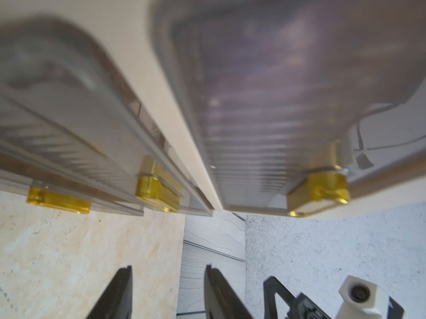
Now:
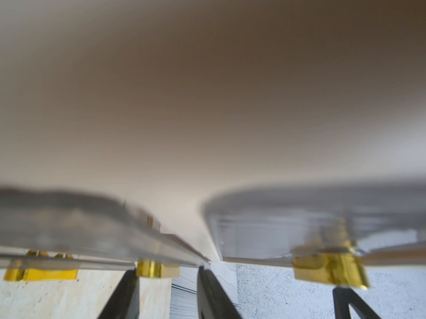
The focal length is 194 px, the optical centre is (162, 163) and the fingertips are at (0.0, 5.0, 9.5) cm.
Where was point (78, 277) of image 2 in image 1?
[100, 218]
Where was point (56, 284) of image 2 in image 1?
[82, 221]
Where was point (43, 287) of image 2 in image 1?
[72, 221]
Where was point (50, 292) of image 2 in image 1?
[78, 226]
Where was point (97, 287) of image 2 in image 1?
[117, 229]
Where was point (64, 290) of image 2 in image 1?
[89, 227]
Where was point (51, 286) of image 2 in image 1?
[78, 221]
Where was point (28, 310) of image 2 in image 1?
[61, 237]
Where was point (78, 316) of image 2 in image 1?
[101, 249]
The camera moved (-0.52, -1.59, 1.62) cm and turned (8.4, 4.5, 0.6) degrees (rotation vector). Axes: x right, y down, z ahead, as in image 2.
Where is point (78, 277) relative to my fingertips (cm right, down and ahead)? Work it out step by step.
Match in image 1: (100, 218)
Lens distortion: small, but non-square pixels can throw off triangulation
Depth ≈ 22.8 cm
Right of the camera ≈ -9.9 cm
Down from the camera ≈ 12.6 cm
From the fingertips = (right, down, depth) - fingertips = (-9.9, 12.6, 22.8) - (0.0, 5.0, 9.5) = (-9.9, 7.6, 13.3) cm
Between the fingers? no
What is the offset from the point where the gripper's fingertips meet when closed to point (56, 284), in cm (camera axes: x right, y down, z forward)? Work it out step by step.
Match in image 1: (82, 221)
Lens distortion: small, but non-square pixels can throw off triangulation
Depth ≈ 19.6 cm
Right of the camera ≈ -10.8 cm
Down from the camera ≈ 11.5 cm
From the fingertips = (right, down, depth) - fingertips = (-10.8, 11.5, 19.6) - (0.0, 5.0, 9.5) = (-10.8, 6.5, 10.1) cm
Between the fingers? no
